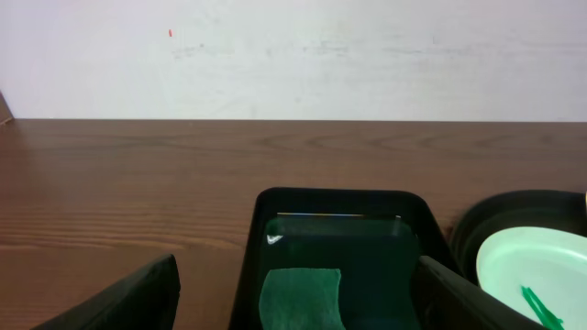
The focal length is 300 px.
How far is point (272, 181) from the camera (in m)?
0.431
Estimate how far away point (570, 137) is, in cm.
56.4
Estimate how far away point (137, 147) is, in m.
0.511
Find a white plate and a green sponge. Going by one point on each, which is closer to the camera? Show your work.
White plate: pixel (530, 257), depth ≈ 30.4 cm
Green sponge: pixel (298, 301), depth ≈ 23.7 cm
Depths: 23.7 < 30.4
Closer: green sponge
